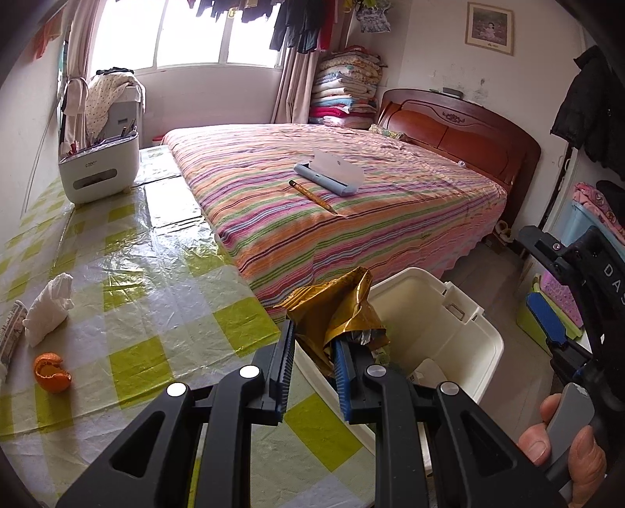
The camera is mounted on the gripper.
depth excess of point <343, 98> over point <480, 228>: 1.01 m.
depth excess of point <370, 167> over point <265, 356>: 0.60 m.
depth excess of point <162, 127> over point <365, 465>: 1.71 m.
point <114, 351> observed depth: 0.15 m.
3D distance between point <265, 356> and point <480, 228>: 1.36 m.
